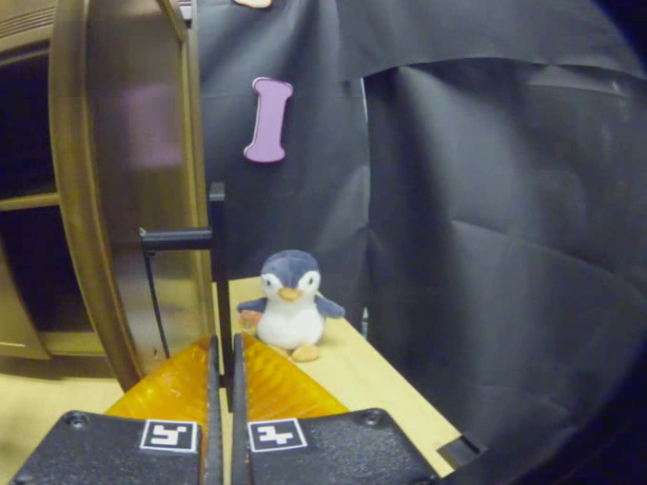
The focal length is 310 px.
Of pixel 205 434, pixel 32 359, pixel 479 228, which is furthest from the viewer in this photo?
pixel 479 228

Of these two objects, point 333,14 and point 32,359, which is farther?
point 333,14

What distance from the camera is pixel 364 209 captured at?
1.164 meters

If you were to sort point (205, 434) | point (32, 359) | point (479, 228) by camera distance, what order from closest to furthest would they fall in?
point (205, 434) < point (32, 359) < point (479, 228)

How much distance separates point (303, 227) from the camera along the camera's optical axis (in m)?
1.153

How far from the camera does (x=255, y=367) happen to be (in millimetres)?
108

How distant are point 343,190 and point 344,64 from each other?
0.550m

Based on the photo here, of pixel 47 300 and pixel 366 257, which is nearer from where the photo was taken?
pixel 47 300

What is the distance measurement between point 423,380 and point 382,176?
2.402 feet

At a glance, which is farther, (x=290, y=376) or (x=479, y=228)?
(x=479, y=228)

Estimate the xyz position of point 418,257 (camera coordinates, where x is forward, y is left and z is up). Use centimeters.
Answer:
(85.2, -27.6, -5.0)

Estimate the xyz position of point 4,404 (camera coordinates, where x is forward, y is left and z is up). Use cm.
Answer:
(20.9, 45.3, -32.9)

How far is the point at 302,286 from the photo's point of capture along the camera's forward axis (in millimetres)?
493

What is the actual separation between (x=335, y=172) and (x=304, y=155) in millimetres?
141

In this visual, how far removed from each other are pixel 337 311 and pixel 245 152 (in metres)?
0.688

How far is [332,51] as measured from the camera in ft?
3.151

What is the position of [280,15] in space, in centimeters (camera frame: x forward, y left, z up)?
(81.7, 7.1, 92.1)

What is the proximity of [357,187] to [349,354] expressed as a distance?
2.476ft

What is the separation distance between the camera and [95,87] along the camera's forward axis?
7.6 cm

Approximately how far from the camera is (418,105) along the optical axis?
0.726 meters

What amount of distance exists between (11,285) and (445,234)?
0.865 meters

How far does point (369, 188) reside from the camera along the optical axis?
1.133 m

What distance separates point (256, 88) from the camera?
87.9 cm
